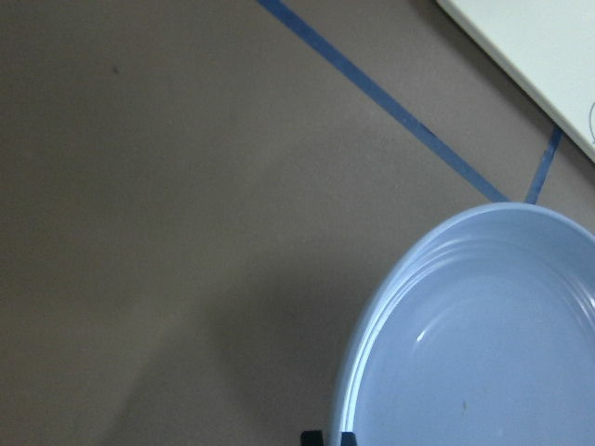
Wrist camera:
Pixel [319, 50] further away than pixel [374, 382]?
yes
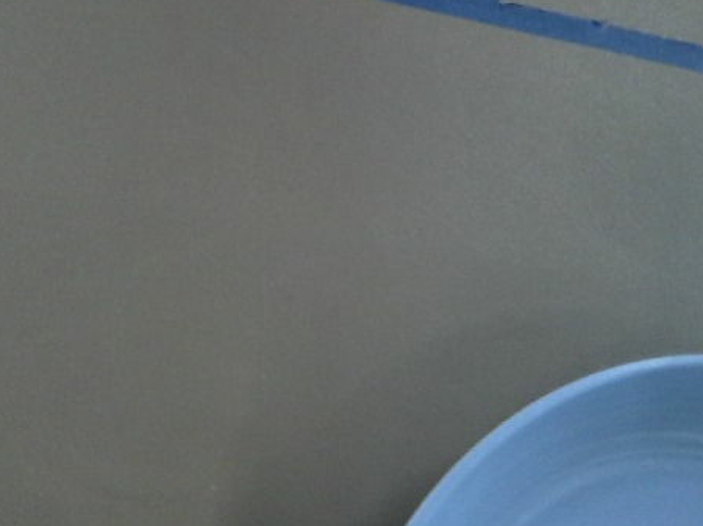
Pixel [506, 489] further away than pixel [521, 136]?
no
